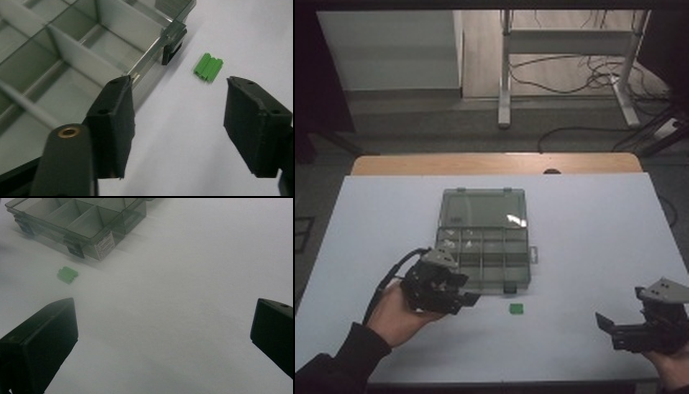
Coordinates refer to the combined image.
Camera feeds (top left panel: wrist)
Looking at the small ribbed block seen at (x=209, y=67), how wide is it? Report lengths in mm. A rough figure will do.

20 mm

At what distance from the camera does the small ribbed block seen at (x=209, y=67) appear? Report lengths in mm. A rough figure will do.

205 mm

